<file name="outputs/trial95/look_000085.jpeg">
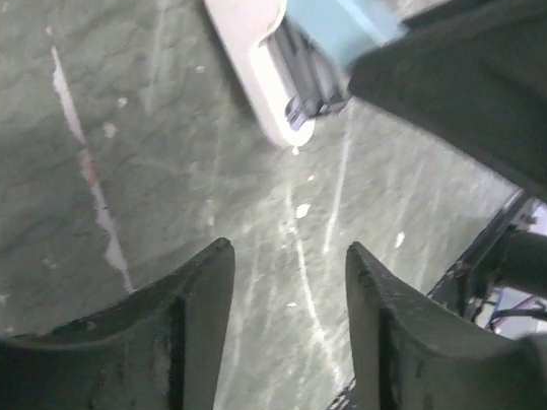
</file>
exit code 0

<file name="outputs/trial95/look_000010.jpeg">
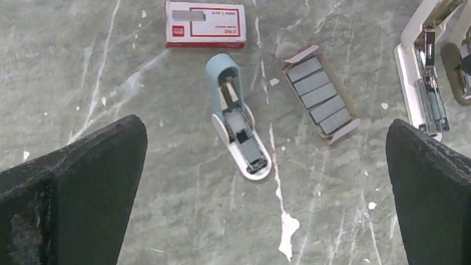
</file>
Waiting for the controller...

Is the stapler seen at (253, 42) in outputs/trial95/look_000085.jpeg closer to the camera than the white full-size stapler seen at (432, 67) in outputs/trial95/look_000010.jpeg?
yep
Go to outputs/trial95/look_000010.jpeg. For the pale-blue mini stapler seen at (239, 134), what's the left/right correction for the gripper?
0.03 metres left
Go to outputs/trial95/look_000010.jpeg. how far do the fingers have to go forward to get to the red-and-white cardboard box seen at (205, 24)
0.19 metres
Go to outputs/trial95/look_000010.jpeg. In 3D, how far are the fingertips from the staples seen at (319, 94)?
0.25 metres
